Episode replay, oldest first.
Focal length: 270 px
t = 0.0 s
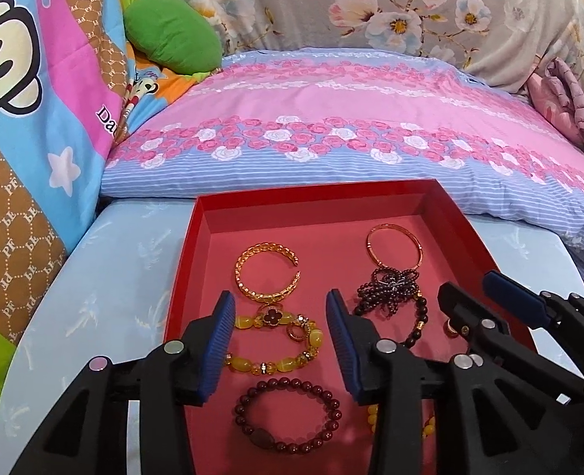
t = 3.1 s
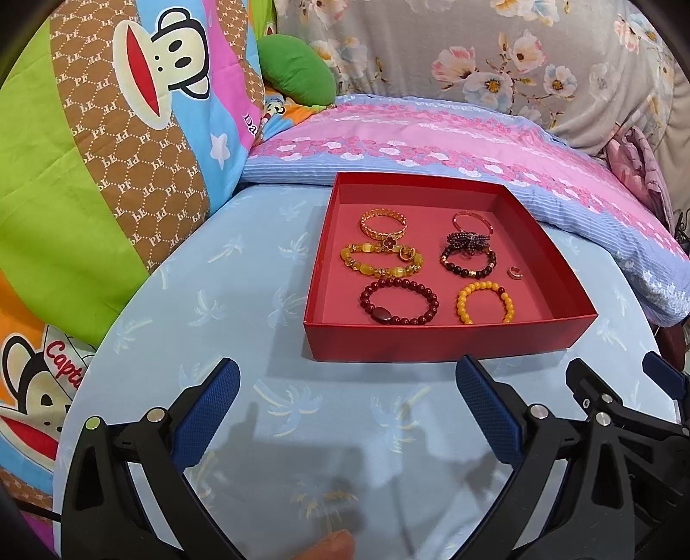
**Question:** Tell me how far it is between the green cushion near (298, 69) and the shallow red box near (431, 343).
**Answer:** 84.6 centimeters.

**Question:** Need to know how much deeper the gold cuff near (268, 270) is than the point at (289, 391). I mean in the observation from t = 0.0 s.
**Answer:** 7.2 centimeters.

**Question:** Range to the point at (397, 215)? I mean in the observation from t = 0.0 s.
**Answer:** 27.0 centimeters.

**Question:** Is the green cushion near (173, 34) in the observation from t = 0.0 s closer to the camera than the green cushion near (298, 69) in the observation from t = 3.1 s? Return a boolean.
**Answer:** True

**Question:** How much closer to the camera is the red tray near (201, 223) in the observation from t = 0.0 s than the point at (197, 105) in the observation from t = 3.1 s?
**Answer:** 4.0 centimeters.

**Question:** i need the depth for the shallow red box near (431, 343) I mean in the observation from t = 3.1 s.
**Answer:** 16.7 centimeters.

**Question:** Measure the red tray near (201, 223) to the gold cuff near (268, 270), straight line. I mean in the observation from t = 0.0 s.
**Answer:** 7.6 centimeters.

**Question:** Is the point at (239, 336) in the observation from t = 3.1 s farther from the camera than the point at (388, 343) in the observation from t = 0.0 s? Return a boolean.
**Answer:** True

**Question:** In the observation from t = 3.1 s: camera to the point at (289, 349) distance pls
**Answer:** 20.4 centimeters.

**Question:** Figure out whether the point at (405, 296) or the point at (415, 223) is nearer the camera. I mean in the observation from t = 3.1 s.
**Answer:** The point at (405, 296).

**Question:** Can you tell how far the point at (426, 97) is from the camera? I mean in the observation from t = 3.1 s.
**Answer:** 87.8 centimeters.

